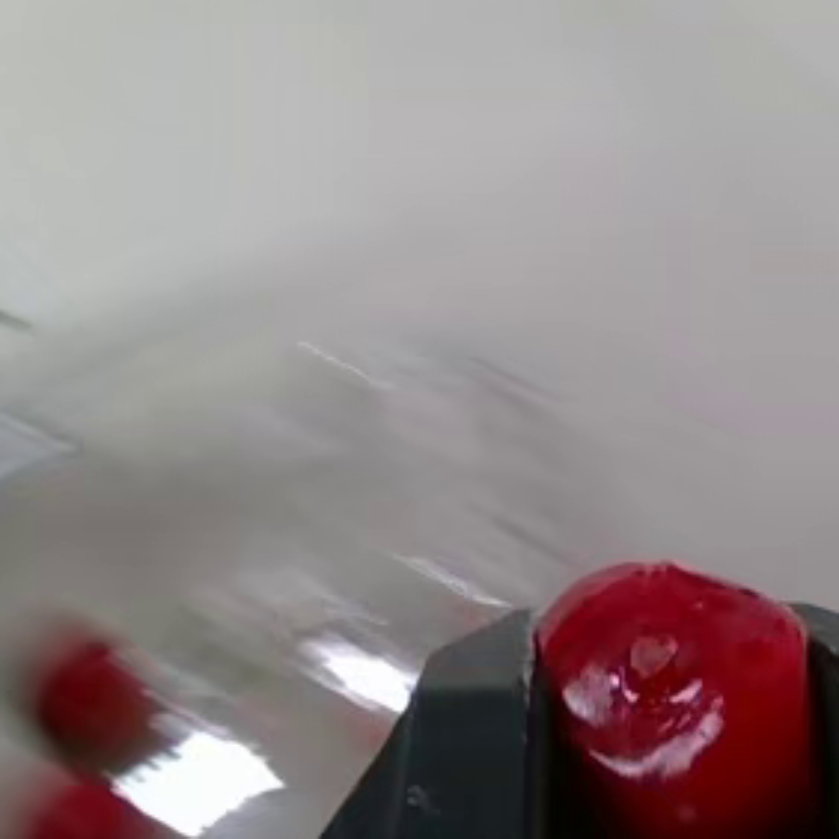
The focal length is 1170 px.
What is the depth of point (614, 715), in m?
0.08
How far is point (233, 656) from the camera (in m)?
0.30
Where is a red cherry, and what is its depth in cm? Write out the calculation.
Pixel: (688, 798)
Edges: (565, 772), (811, 751)
Apparent size = √((811 − 565)² + (772 − 751)²) = 247 px
Actual size ≈ 1.7 cm
Depth = focal length × actual size ÷ apparent size = 1170 × 1.7 ÷ 247 = 8.1 cm
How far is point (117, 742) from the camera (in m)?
0.27
